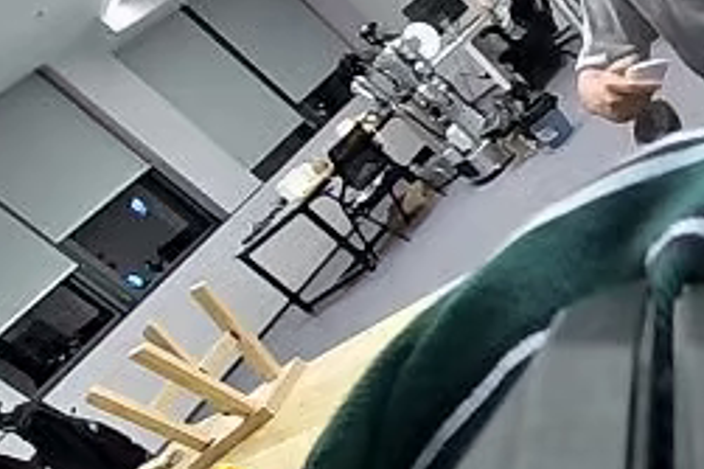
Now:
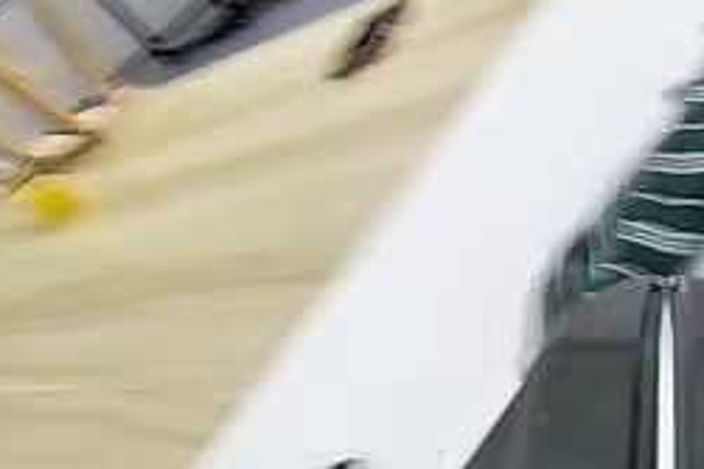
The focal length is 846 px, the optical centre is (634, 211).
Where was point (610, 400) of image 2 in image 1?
on the gripper
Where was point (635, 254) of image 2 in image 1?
out of view
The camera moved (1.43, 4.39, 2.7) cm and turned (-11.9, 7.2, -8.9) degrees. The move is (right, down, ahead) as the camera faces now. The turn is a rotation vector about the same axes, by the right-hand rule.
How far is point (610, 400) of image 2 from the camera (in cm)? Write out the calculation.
In image 1: it moves with the camera, so can't triangulate
Depth by eye ≈ 7.0 cm
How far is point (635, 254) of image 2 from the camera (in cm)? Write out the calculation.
In image 1: out of view, so can't triangulate
Depth by eye ≈ 35.6 cm
